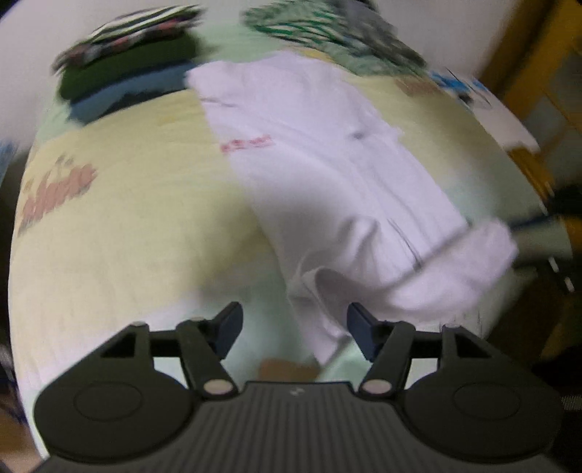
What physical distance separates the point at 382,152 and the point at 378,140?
0.73 inches

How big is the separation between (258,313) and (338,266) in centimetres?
7.6

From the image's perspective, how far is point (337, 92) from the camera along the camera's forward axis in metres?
0.306

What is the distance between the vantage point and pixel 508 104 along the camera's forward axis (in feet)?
3.420

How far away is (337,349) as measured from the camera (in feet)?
0.634

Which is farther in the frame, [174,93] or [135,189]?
[174,93]

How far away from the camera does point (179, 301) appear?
19.4 cm

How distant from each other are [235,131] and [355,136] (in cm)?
13.7

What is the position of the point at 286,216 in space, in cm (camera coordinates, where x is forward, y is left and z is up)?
(24.3, 1.2, 2.3)

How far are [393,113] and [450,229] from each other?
208 mm

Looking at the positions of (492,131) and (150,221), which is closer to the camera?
(150,221)

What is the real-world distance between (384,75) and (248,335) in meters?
0.496

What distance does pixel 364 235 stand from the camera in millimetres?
244

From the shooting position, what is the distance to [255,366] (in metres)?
0.181

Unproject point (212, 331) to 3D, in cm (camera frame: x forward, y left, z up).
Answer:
(10.0, 3.5, -3.6)

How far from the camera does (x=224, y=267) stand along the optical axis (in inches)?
8.41

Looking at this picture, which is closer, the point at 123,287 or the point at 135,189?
the point at 123,287

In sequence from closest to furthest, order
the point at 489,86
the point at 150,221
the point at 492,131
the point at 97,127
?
the point at 150,221
the point at 97,127
the point at 492,131
the point at 489,86

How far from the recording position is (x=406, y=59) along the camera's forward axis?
45.2 centimetres

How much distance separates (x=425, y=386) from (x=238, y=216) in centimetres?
20.9

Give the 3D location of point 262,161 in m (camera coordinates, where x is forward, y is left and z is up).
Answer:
(0.269, 0.038, 0.083)

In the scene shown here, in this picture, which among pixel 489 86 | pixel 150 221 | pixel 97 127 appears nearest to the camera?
pixel 150 221

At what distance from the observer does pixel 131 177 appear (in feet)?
0.794
